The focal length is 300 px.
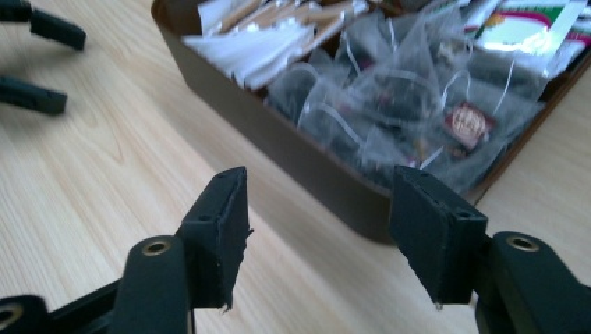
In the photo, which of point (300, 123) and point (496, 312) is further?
point (300, 123)

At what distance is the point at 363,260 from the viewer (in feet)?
0.572

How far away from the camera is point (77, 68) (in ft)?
0.932

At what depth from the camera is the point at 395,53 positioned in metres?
0.178

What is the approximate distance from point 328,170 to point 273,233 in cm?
6.1

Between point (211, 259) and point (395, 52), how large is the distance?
166mm

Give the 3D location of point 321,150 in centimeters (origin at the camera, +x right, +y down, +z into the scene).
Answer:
(1.2, -0.7, 14.1)

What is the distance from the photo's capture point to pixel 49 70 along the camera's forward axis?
28.5 cm

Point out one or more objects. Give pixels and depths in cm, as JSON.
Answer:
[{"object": "box wall", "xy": [279, 146], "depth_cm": 18.1}, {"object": "sachets", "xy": [390, 105], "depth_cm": 16.6}]

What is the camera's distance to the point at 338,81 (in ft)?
0.597

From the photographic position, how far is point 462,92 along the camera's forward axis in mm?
167

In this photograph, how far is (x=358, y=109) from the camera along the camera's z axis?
0.169 m

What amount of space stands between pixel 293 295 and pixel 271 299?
0.041 ft

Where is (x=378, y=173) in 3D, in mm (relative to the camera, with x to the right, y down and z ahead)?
(41, 3, 150)

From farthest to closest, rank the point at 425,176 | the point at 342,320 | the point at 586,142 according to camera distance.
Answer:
the point at 586,142, the point at 342,320, the point at 425,176

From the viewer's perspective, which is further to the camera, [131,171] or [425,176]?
[131,171]

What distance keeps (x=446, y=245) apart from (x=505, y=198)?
0.497 feet

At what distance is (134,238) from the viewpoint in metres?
0.191
